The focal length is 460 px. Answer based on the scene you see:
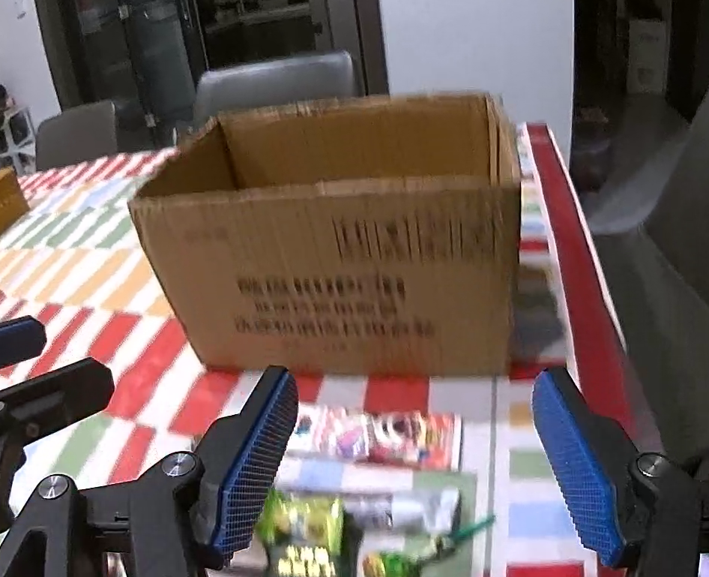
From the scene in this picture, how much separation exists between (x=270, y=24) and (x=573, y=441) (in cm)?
381.7

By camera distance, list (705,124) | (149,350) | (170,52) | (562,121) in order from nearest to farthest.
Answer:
(149,350), (705,124), (562,121), (170,52)

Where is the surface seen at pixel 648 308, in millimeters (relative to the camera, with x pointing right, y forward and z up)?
(463, 629, -41)

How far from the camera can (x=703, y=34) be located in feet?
6.441

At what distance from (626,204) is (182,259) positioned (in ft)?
6.338

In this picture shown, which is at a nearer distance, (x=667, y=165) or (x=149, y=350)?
(x=149, y=350)

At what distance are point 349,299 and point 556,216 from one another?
27.7 centimetres

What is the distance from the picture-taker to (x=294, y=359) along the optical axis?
32.0cm

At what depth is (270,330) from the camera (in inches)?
11.91

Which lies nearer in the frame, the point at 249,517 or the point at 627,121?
the point at 249,517

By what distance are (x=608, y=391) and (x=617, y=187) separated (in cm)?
192.0

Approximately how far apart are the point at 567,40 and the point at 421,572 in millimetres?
1423

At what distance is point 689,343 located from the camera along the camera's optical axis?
1.839 feet

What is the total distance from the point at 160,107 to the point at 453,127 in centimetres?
184.1

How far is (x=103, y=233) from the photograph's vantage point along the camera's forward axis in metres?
0.583

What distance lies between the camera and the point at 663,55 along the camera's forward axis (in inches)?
98.17

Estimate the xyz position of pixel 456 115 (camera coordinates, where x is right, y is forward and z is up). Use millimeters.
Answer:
(75, 324, 130)

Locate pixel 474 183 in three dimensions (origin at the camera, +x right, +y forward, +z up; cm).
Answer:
(5.6, 20.8, 4.9)

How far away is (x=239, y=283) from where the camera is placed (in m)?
0.278

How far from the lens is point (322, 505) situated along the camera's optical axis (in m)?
0.224

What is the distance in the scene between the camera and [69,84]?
172.4 cm

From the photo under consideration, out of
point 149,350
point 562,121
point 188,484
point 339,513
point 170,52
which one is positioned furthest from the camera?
point 170,52

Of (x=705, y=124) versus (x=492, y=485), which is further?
(x=705, y=124)
